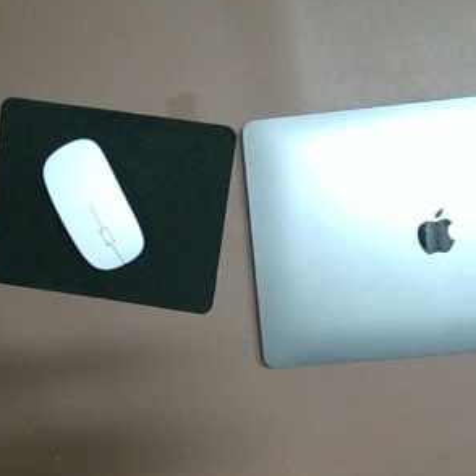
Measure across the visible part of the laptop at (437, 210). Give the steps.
Actual size ≈ 20.8 cm
Opposite edges: (428, 103), (451, 351)
Size in the image = √((451 − 428)² + (351 − 103)²) = 249 px
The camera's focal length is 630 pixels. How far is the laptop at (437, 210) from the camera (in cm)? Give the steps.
Distance from the camera = focal length × actual size ÷ size in the image = 630 × 20.8 ÷ 249 = 52.6 cm
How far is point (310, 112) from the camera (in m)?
0.521
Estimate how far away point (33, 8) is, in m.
0.524
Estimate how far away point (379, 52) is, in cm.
51.0
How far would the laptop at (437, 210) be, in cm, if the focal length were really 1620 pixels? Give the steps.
Distance from the camera = focal length × actual size ÷ size in the image = 1620 × 20.8 ÷ 249 = 135.3 cm
